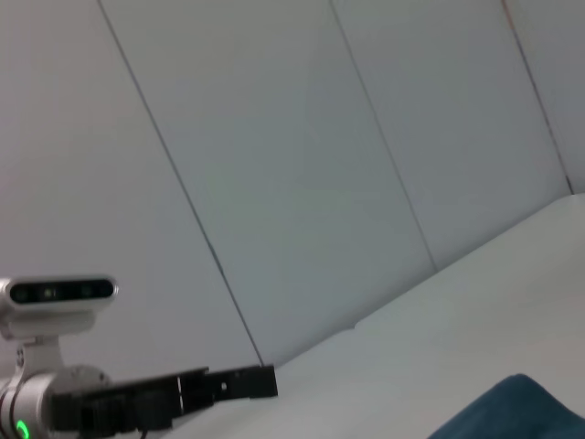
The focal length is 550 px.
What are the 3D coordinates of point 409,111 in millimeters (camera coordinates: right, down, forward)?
(208, -205, 1029)

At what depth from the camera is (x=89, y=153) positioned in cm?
81.0

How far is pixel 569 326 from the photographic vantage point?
0.631 metres

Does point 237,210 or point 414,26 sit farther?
point 414,26

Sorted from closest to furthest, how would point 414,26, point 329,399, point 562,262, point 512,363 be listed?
point 512,363, point 329,399, point 562,262, point 414,26

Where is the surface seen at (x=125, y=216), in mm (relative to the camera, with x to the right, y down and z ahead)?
(-256, -8, 827)

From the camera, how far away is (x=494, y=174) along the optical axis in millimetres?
1102

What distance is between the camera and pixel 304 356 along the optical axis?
0.900 metres

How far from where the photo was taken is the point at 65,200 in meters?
0.795

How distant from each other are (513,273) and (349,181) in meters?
0.307

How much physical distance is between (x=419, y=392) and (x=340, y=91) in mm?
550

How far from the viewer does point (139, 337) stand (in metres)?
0.832

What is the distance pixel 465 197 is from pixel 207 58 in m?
0.547

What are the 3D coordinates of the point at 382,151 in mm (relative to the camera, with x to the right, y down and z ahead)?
(154, -128, 1005)

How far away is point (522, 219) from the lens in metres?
1.127

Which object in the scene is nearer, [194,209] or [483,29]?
[194,209]

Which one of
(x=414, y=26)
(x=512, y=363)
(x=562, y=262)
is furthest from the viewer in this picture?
(x=414, y=26)

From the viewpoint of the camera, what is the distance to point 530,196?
1.137 meters

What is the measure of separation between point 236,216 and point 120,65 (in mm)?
285

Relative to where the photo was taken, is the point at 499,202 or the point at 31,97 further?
the point at 499,202

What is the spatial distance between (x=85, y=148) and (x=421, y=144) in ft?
1.928

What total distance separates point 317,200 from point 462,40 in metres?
0.438

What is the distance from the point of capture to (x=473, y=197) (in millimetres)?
1083
